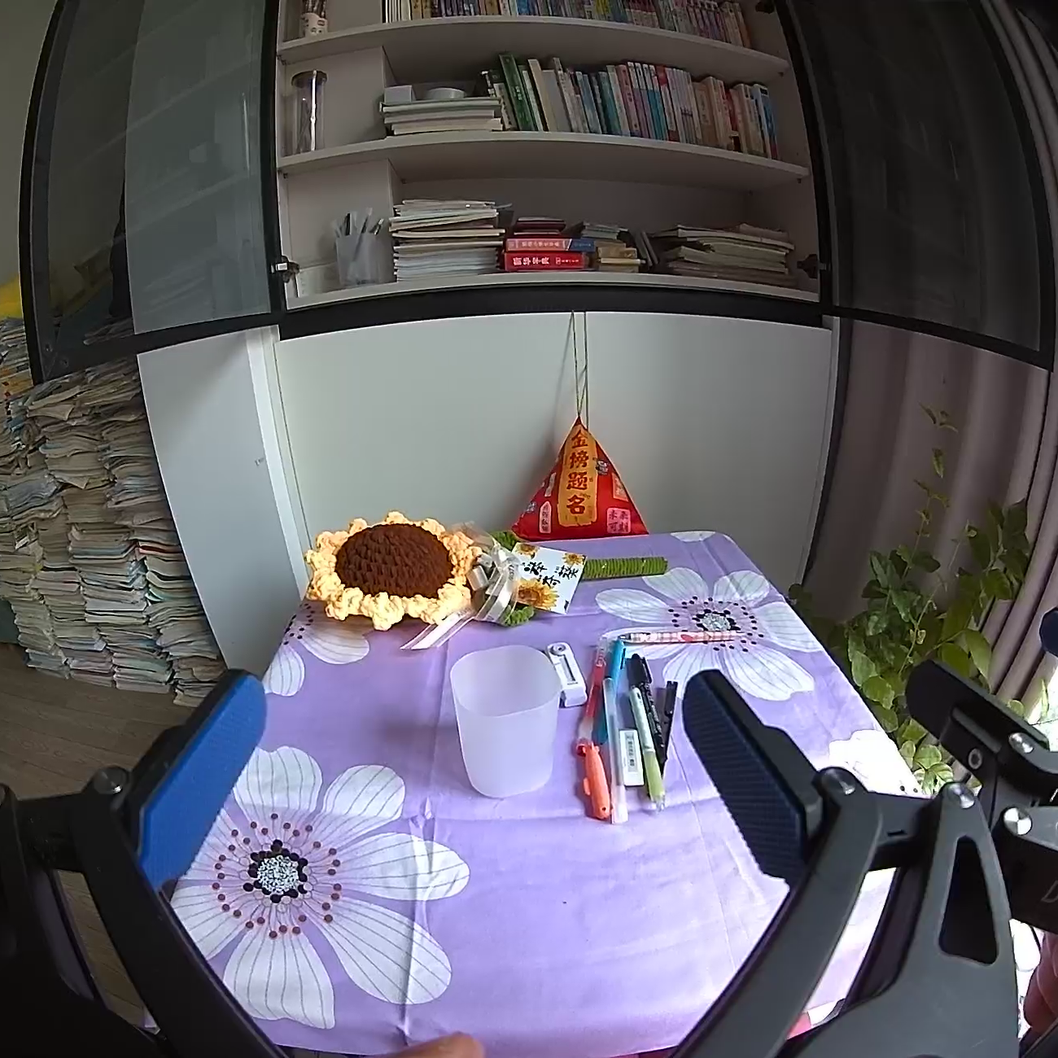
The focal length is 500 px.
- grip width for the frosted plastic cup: 67 millimetres
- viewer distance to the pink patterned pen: 479 millimetres
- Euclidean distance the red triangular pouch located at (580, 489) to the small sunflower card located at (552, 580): 231 millimetres
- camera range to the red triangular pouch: 744 millimetres
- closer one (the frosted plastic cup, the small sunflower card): The frosted plastic cup
